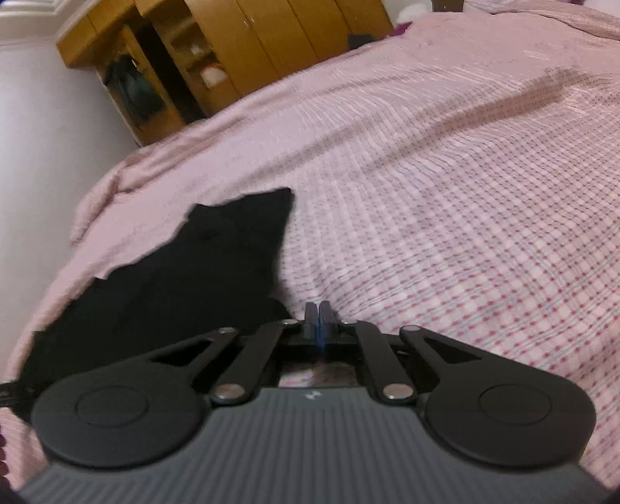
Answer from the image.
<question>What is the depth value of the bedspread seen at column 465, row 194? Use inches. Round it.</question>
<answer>about 7 in</answer>
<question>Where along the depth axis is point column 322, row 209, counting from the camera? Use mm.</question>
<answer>about 240 mm</answer>
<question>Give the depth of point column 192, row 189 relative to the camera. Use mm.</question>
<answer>about 475 mm</answer>
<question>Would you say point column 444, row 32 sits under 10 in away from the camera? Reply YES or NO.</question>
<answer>NO</answer>
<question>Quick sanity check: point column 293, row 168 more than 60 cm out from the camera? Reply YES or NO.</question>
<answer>NO</answer>
